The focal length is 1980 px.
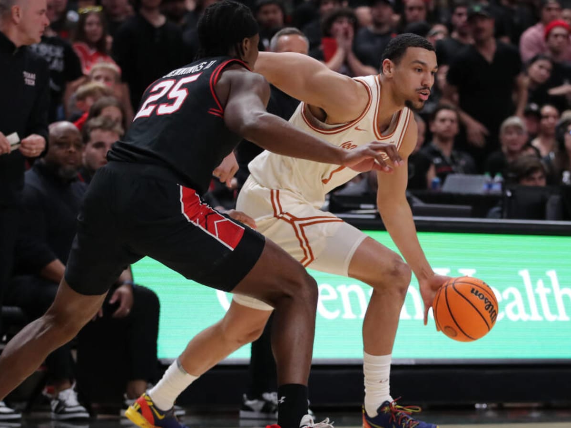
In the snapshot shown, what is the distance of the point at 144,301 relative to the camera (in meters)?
13.6

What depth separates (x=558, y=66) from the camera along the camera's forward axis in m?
27.1

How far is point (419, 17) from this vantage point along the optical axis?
26784 mm

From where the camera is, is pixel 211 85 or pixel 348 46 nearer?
pixel 211 85

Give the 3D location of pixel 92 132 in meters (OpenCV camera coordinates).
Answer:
(-1.55, -0.66, 15.89)

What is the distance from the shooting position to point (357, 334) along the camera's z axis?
14521mm

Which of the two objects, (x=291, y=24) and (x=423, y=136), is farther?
(x=291, y=24)

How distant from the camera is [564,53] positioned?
28.3 m

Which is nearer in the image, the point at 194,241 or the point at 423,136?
the point at 194,241

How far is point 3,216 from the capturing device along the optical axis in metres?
12.9

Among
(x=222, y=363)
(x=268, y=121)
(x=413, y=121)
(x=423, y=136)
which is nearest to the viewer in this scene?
(x=268, y=121)

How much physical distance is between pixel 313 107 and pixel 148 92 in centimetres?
173

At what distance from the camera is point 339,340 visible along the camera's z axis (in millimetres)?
14418

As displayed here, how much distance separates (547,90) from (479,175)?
5760 millimetres

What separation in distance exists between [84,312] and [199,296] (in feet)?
16.7

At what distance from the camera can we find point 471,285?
1059cm

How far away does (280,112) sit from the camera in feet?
43.7

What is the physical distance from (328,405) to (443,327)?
3862 mm

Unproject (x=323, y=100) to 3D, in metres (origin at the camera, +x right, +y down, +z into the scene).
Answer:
(0.20, -0.60, 10.42)

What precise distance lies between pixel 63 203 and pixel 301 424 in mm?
6065

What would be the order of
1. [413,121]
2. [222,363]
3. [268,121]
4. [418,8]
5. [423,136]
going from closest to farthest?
[268,121] < [413,121] < [222,363] < [423,136] < [418,8]

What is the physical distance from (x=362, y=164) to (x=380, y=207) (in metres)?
3.07

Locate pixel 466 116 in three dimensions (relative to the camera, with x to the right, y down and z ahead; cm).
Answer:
(219, -118, 2397)
